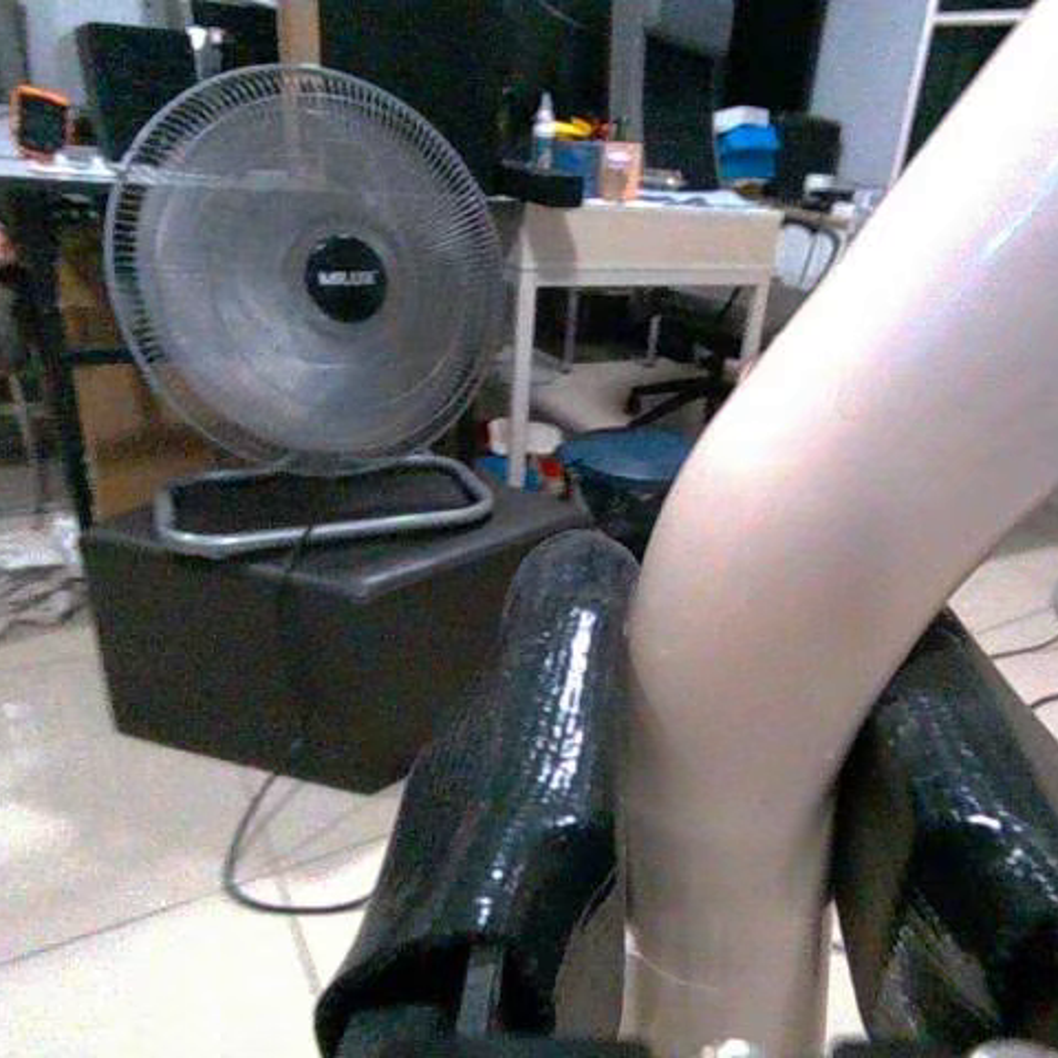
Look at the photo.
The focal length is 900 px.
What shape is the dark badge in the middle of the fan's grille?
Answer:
The badge is round.
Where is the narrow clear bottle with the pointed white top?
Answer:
On the desk in the background.
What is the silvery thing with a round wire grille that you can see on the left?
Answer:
It is an electric fan.
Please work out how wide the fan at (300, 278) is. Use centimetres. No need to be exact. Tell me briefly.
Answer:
The fan at (300, 278) is approximately 41 centimeters in width.
